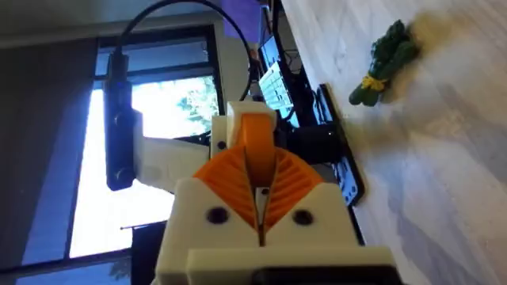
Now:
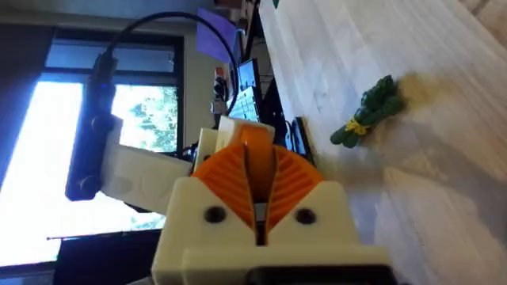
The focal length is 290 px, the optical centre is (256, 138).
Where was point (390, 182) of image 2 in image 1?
[414, 137]
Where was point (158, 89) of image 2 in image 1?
[199, 81]
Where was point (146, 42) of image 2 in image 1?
[179, 36]
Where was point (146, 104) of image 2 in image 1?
[190, 97]
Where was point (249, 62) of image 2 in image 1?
[271, 38]
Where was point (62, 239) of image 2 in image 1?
[133, 228]
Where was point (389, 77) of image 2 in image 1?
[399, 22]
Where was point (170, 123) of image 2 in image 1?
[215, 111]
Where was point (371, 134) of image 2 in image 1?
[390, 89]
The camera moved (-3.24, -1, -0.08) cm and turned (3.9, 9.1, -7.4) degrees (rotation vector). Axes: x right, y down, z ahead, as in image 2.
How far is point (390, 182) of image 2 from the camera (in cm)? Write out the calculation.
In image 1: (414, 137)
Lens distortion: small
With the camera's turn undone = (414, 137) rotated by (-3.9, -9.1, 7.4) degrees = (357, 172)
Parallax in x = 357 − 390 = -33 px
Pixels from centre = 357 − 256 = 101 px
Depth = (focal length × move right − pixels from centre × move ahead) / parallax = (290 × (-3.24) − 101 × (-0.08)) / (-33) = (-939.6 − (-8.08)) / (-33) = -931.52 / (-33) = 28.2 cm
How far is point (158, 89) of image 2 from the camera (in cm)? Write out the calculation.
In image 1: (199, 81)
Lens distortion: small
With the camera's turn undone = (199, 81) rotated by (-3.9, -9.1, 7.4) degrees = (157, 89)
Parallax in x = 157 − 158 = -1 px, too small to triangulate
Depth by eye ≈ 303.6 cm
